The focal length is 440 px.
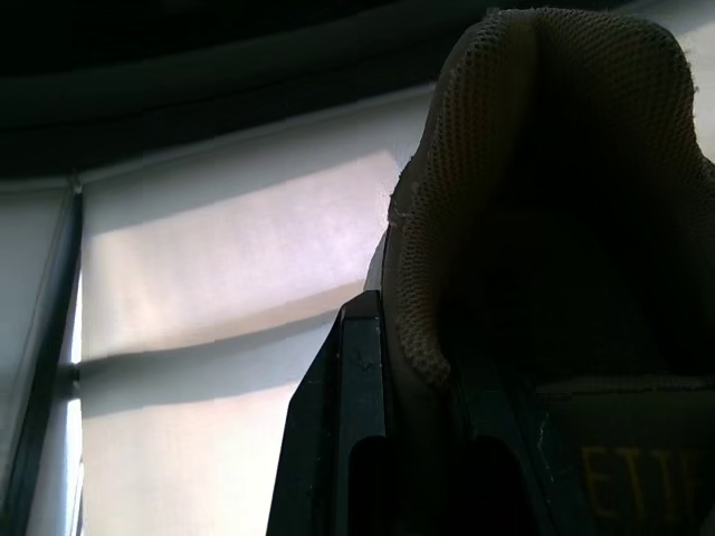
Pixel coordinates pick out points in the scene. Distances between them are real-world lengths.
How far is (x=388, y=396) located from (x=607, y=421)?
0.143 ft

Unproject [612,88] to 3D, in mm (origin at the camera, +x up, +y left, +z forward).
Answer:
(30, -43, 75)

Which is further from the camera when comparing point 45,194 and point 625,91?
point 45,194

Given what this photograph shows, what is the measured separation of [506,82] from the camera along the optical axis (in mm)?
71

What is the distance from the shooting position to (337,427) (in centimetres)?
6.5

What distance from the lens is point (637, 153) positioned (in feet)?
0.271

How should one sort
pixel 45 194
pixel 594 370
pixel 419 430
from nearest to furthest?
1. pixel 419 430
2. pixel 594 370
3. pixel 45 194

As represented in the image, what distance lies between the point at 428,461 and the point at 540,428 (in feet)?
0.056

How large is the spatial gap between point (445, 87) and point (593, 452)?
0.069 m

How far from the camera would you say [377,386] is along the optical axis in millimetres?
69

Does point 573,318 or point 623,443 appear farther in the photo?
point 573,318

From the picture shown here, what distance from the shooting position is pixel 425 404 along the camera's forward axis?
0.224 feet

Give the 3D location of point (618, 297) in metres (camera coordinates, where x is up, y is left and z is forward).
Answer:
(-0.007, -0.061, 0.104)

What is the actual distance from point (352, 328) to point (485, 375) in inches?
0.94

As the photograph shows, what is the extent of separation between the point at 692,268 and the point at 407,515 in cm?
9.0

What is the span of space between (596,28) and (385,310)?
0.194ft

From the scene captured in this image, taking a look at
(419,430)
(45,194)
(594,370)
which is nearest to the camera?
(419,430)

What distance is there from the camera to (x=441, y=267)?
0.252 feet

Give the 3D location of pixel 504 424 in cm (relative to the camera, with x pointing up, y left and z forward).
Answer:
(-2.3, -2.1, 6.4)

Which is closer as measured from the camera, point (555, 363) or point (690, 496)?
point (690, 496)

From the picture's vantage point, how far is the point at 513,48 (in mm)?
69

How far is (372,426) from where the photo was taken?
6.4 cm

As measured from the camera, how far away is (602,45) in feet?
0.234
